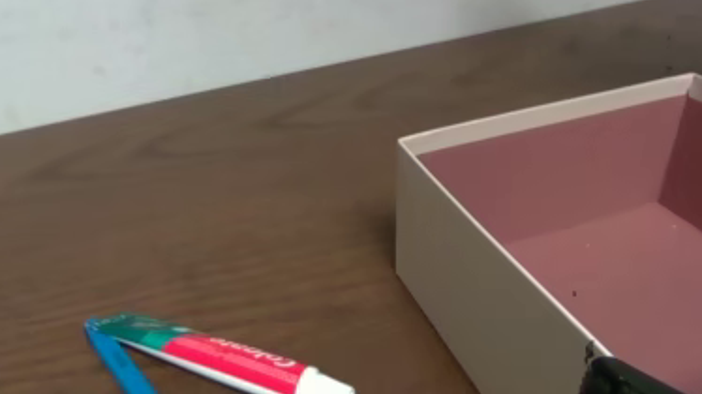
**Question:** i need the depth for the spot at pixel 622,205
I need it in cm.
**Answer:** 41.5 cm

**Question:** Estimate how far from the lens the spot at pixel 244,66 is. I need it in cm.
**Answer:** 61.0 cm

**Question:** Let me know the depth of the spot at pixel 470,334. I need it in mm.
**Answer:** 290 mm

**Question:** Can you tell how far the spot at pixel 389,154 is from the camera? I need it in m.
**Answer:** 0.493 m

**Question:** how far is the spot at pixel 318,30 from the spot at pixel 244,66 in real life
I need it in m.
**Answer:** 0.084 m

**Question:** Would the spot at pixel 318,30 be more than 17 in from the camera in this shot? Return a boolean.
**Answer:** true

